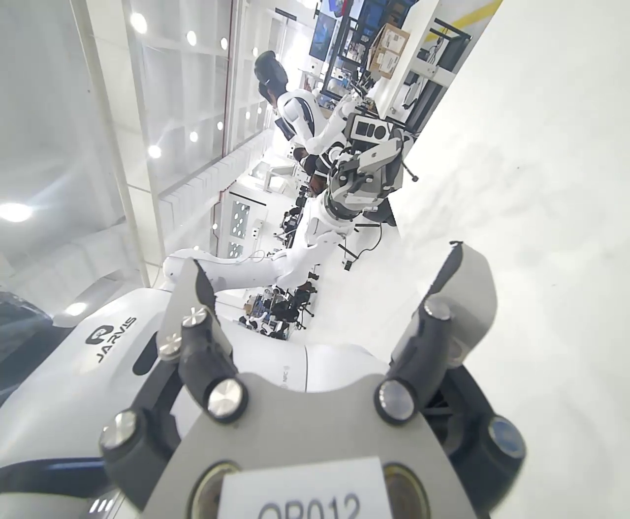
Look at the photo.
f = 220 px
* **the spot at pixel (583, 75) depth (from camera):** 8.1 in.
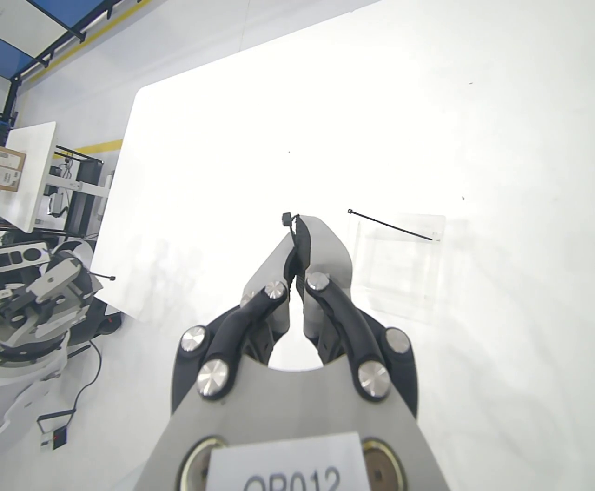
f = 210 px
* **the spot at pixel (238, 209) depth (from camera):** 14.9 in.
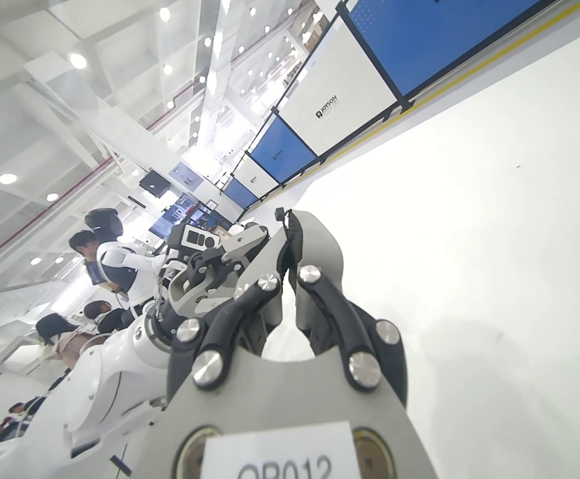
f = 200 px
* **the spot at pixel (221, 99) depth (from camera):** 201.2 in.
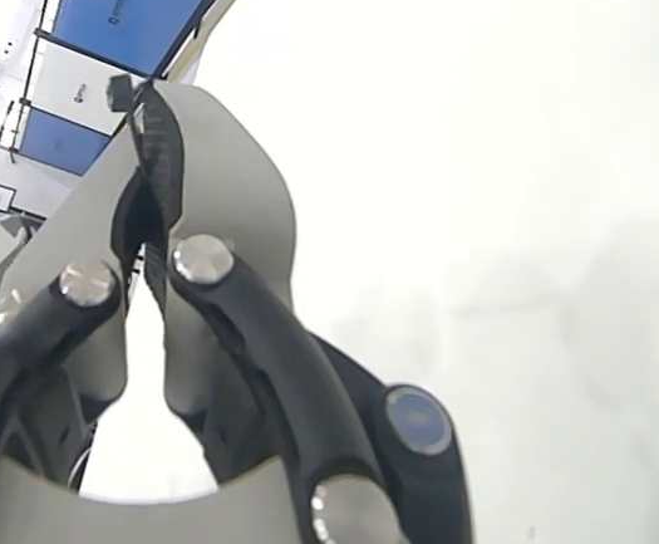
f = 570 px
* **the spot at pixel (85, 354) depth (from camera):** 3.3 in.
